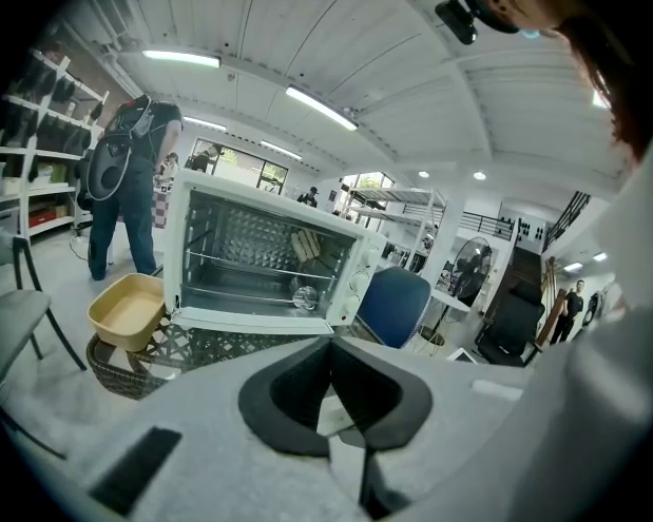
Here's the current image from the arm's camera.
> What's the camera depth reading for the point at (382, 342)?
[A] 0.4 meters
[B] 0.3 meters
[A]
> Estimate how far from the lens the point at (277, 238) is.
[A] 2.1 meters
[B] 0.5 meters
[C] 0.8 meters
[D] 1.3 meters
[B]
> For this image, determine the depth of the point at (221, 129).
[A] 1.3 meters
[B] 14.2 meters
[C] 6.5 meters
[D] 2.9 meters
[D]
